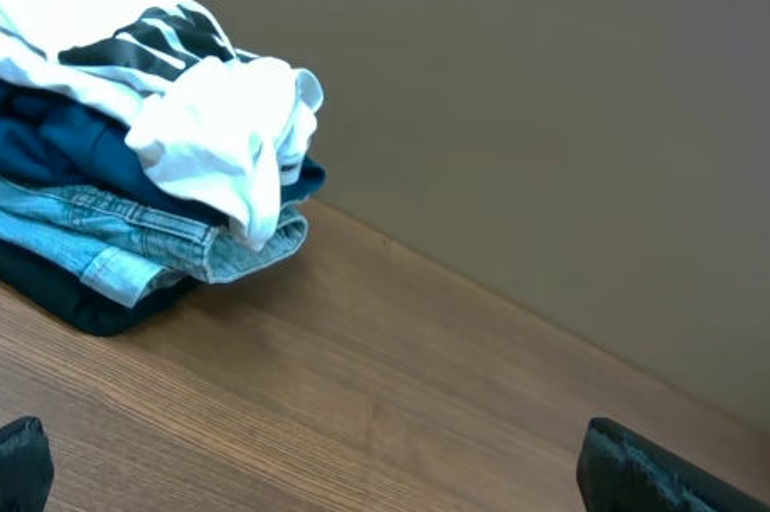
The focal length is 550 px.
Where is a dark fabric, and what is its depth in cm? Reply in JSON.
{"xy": [42, 140], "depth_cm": 32.0}
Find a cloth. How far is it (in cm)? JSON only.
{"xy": [133, 51], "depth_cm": 31.7}
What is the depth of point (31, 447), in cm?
9.0
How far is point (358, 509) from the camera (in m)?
0.307
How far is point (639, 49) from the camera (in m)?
0.512
